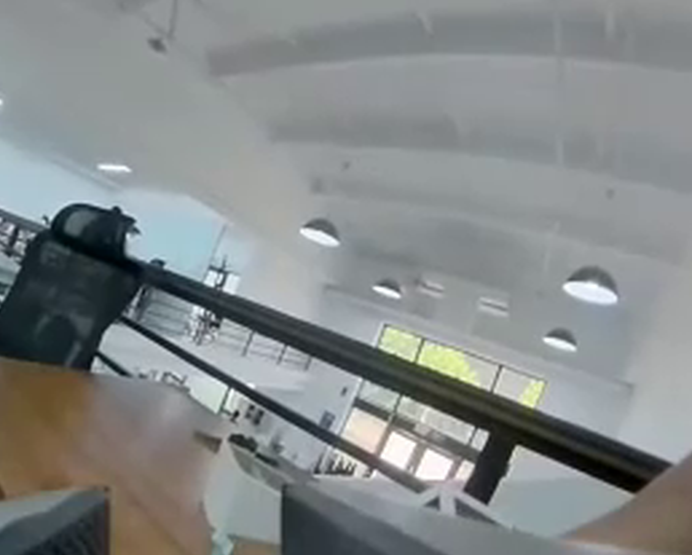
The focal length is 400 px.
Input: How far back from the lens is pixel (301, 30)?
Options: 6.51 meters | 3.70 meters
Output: 3.70 meters
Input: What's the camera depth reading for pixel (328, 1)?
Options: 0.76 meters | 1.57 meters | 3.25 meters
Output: 3.25 meters
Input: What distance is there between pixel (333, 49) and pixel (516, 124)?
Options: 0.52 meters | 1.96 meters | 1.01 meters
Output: 1.96 meters
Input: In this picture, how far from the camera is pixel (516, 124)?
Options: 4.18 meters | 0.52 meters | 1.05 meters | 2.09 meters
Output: 4.18 meters
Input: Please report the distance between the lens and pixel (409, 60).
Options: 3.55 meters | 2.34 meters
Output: 3.55 meters
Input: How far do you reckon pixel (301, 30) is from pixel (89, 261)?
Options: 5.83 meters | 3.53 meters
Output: 3.53 meters
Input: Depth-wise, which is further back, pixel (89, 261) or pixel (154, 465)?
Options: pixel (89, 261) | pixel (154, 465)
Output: pixel (89, 261)
